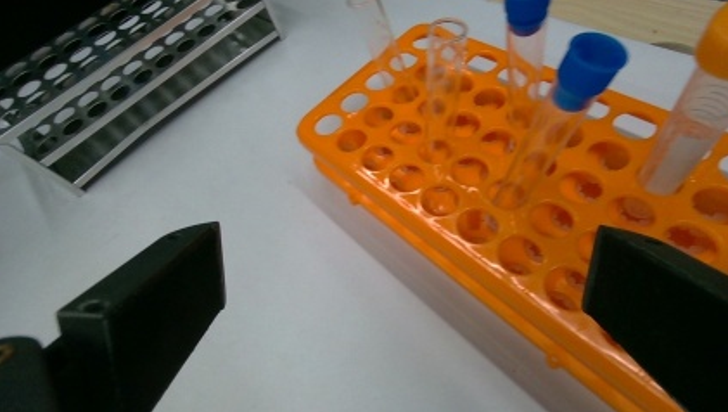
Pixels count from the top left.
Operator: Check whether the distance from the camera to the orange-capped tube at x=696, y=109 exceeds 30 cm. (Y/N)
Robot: N
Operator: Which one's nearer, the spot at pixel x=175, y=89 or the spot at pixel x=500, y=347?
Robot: spot at pixel x=500, y=347
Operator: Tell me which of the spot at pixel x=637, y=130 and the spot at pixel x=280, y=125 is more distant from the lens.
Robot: spot at pixel x=280, y=125
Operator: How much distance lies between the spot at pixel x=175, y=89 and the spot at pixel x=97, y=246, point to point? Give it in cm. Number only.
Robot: 15.2
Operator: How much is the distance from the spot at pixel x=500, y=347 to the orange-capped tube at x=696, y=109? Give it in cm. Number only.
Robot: 12.7
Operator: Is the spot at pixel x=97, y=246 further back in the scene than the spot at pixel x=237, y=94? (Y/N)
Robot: N
